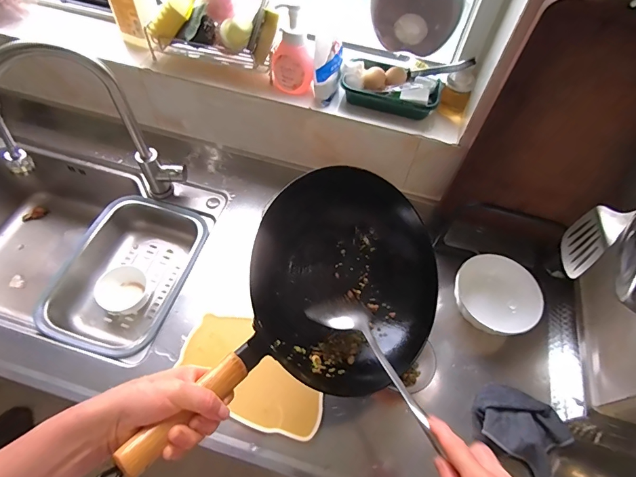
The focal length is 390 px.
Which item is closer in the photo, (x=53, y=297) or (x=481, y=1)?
(x=481, y=1)

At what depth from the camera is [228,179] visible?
0.948 m

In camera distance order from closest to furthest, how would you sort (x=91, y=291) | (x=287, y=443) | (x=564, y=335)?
(x=287, y=443), (x=564, y=335), (x=91, y=291)

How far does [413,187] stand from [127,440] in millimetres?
694

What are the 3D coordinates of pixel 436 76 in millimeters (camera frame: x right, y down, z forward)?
(227, -310, 748)

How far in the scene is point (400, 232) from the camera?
2.147 feet

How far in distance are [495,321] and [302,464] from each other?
1.492ft

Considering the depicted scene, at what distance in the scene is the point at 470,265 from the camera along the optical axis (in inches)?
31.84

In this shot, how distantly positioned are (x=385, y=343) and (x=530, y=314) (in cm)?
29.6

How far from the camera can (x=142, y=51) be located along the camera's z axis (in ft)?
2.704

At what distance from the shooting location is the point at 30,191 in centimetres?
113.8

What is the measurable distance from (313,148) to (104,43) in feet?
1.843

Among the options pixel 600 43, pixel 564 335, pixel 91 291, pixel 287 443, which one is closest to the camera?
pixel 600 43

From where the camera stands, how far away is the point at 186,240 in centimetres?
96.2

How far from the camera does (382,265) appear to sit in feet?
2.197

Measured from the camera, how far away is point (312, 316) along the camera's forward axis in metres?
0.587

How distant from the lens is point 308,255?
60.7cm

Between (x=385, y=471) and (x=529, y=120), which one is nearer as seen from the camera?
(x=529, y=120)

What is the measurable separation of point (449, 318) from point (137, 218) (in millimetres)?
727

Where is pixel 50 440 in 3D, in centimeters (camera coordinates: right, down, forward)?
(-23.6, 17.9, 34.6)

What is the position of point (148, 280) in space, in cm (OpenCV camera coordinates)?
(-38.0, 9.4, 87.9)

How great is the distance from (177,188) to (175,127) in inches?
8.56
